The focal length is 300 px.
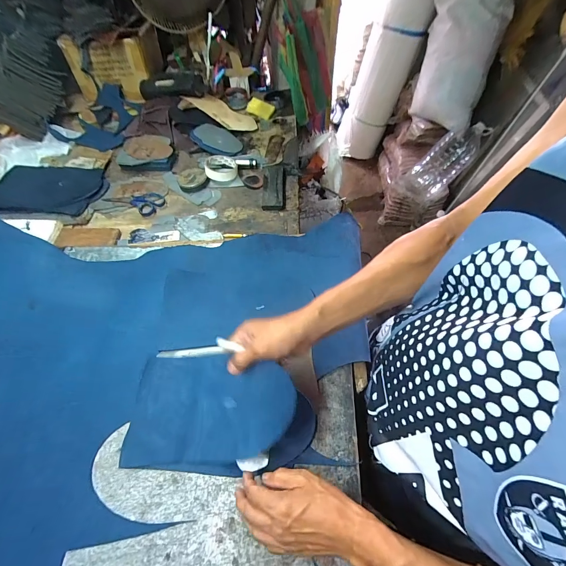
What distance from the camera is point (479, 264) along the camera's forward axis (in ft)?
0.868

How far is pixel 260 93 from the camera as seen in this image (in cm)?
107.8

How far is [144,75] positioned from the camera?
100.4 centimetres

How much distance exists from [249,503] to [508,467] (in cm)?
28.0

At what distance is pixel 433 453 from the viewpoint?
0.934 ft

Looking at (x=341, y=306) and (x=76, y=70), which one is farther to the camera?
(x=76, y=70)

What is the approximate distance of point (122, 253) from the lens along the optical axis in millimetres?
664

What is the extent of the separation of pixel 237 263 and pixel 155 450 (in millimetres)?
338

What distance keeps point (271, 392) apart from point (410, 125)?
185.4 centimetres

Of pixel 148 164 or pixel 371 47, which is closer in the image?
pixel 148 164

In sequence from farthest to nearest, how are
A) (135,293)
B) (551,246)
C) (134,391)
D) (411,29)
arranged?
1. (411,29)
2. (135,293)
3. (134,391)
4. (551,246)

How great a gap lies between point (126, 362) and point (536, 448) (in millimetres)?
542

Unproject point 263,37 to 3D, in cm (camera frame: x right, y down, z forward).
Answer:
(-6.9, -87.6, 107.5)

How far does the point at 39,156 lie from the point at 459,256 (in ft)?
3.827

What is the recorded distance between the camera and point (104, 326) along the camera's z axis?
55.2 cm

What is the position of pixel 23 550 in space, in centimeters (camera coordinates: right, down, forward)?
(-34.2, 35.3, 39.8)

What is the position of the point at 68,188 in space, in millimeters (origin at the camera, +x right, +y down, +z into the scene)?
(-564, -247, 792)

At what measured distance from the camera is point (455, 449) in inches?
10.31

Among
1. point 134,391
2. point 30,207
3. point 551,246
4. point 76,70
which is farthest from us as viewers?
point 76,70

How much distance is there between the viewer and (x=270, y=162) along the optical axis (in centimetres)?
86.9

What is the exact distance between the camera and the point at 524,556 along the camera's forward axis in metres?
0.200

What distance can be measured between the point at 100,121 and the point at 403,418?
1.212 metres

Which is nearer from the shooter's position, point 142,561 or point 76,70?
point 142,561
